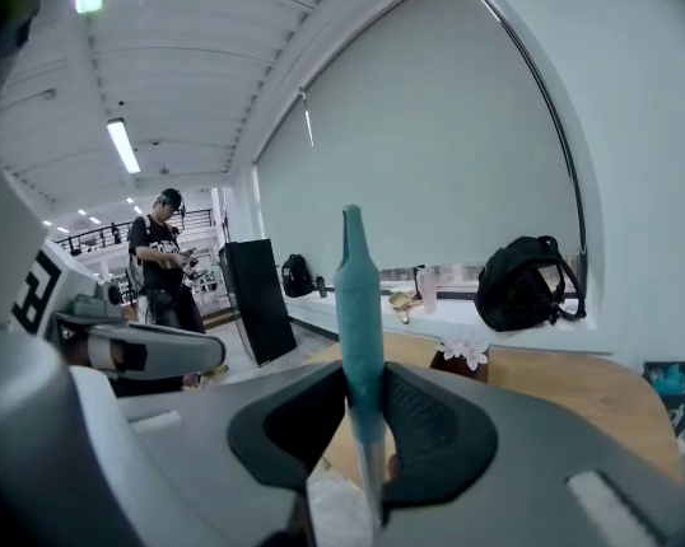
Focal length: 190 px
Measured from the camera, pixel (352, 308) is 0.09 m away.
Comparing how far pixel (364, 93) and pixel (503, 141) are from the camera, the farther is pixel (364, 93).
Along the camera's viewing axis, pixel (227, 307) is 3.47 m out.
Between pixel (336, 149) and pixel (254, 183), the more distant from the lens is pixel (254, 183).
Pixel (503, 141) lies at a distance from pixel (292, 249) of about 2.31 m.
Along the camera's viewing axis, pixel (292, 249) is 2.43 m out.
